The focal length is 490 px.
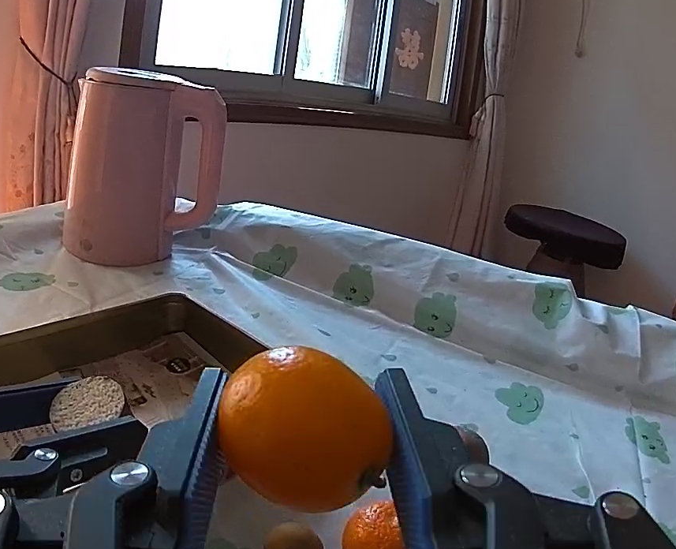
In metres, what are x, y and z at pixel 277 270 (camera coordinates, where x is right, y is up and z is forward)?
(-0.067, 0.005, 0.536)

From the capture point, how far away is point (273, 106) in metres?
1.476

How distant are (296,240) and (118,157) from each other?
0.221 metres

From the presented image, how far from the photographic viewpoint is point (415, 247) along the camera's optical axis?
537 mm

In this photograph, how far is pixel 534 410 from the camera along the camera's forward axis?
375 millimetres

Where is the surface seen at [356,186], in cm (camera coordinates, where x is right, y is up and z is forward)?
(7.4, 34.6, 189.3)

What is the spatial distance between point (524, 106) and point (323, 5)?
1.353 meters

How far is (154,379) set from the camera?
1.099 feet

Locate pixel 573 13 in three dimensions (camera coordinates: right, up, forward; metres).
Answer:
(1.298, 1.374, 2.111)

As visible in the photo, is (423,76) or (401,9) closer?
(401,9)

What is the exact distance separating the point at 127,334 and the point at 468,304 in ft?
1.058

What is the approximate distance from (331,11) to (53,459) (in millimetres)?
1854

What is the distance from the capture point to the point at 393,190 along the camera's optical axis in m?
2.079

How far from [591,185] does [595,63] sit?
65.0 cm

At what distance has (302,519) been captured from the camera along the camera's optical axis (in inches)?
9.57

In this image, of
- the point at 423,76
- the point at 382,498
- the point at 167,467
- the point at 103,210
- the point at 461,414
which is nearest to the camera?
the point at 167,467

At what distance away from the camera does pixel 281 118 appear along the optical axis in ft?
4.979

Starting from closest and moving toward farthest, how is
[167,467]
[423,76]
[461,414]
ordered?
[167,467] → [461,414] → [423,76]

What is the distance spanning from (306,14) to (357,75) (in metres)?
0.386

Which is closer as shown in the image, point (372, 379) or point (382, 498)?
point (382, 498)

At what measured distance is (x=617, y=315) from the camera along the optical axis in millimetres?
456

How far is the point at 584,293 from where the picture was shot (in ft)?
7.024
